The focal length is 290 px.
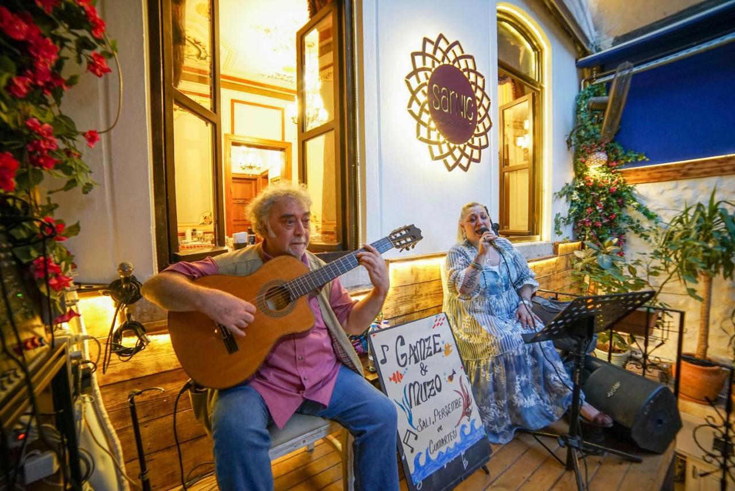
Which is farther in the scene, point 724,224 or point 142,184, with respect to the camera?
point 724,224

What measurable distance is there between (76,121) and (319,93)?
1675 mm

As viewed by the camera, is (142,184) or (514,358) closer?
(142,184)

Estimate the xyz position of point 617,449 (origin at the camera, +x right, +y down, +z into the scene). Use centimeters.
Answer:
(157, 128, 185)

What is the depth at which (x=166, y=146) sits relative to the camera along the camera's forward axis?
1.49 metres

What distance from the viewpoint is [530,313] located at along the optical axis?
214cm

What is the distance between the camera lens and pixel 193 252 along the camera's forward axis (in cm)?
167

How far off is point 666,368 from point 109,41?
17.6ft

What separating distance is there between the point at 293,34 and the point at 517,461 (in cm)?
478

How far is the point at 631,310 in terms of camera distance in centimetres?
167

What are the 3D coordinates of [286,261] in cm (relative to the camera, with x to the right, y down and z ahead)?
(-38, 7, 140)

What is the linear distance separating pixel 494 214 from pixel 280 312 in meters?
2.81

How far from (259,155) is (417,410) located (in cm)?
497

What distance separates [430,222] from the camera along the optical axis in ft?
8.98

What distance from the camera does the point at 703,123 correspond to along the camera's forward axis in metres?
3.84

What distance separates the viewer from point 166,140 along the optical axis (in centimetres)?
149

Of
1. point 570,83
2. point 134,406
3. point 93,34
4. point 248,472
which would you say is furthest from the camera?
point 570,83

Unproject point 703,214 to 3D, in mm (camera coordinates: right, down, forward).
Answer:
(3345, -308, 2932)

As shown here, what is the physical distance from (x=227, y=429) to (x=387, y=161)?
203 cm

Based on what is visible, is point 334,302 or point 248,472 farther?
point 334,302

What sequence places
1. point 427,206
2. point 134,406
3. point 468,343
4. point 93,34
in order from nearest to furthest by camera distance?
point 93,34
point 134,406
point 468,343
point 427,206

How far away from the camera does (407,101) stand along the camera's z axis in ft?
8.34

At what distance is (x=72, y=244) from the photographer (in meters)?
1.30
